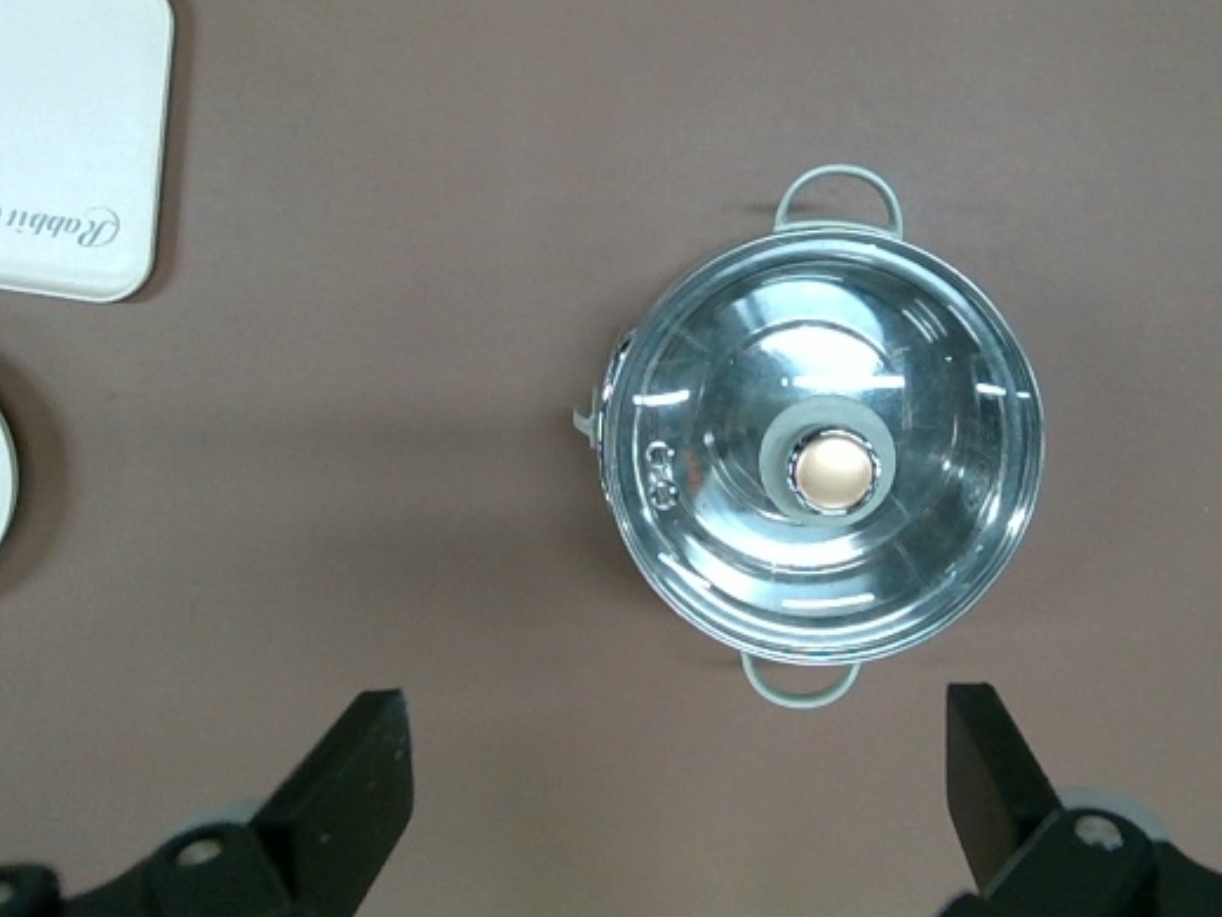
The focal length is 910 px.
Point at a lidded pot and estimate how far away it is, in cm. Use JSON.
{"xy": [821, 464], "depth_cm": 44.4}
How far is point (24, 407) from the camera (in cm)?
61.9
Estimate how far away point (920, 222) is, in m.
0.619
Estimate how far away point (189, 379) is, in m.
0.619
